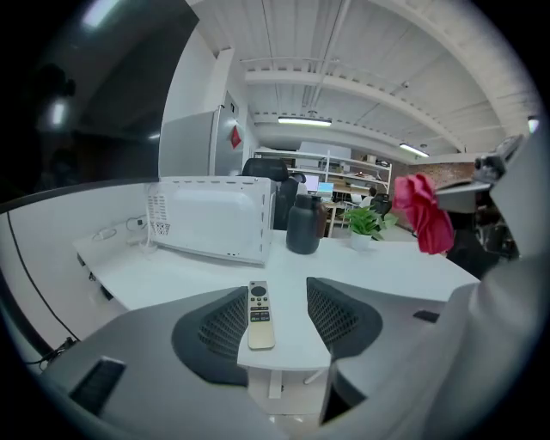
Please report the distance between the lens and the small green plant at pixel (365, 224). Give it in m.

0.52 m.

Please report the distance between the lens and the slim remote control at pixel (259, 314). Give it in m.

0.21 m.

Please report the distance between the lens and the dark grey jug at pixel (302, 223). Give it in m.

0.45 m.

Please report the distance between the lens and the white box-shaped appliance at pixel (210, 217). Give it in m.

0.33 m.

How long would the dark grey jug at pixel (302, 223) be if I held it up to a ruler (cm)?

Roughly 22 cm.

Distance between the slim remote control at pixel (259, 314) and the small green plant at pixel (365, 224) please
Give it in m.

Estimated: 0.56 m.

